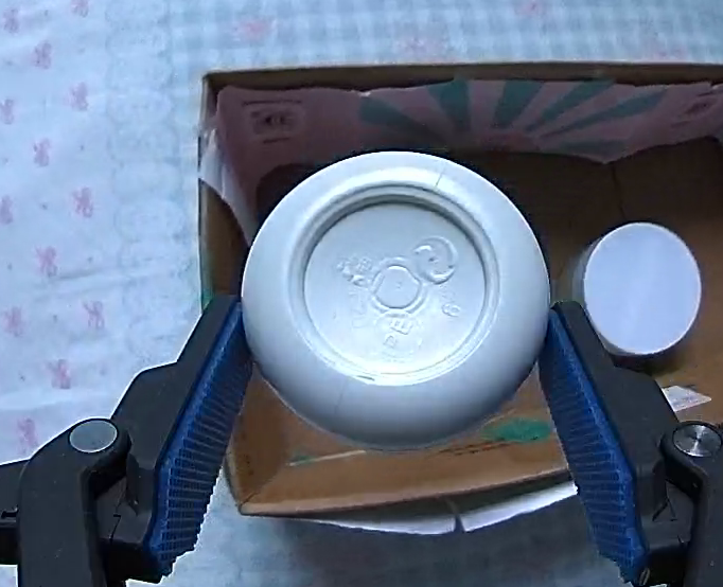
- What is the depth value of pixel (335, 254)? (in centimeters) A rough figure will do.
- 10 centimeters
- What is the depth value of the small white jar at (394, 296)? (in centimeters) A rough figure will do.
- 10 centimeters
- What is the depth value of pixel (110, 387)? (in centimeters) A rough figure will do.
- 32 centimeters
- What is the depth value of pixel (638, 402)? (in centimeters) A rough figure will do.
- 8 centimeters
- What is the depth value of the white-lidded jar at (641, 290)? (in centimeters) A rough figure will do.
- 31 centimeters
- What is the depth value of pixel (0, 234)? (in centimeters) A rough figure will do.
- 32 centimeters
